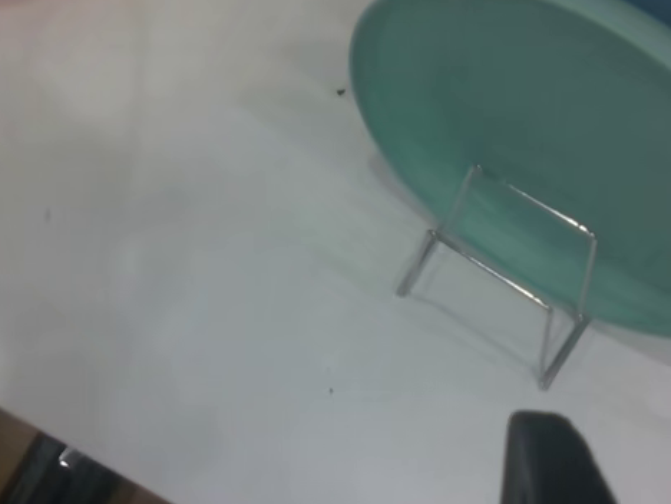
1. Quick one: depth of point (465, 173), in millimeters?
423 mm.
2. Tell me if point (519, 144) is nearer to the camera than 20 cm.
No.
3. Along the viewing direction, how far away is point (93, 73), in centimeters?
52.5 cm.
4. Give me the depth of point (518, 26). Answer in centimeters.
30.6 cm.
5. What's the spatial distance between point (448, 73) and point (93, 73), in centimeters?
25.5 cm.
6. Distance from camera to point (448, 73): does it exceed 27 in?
No.
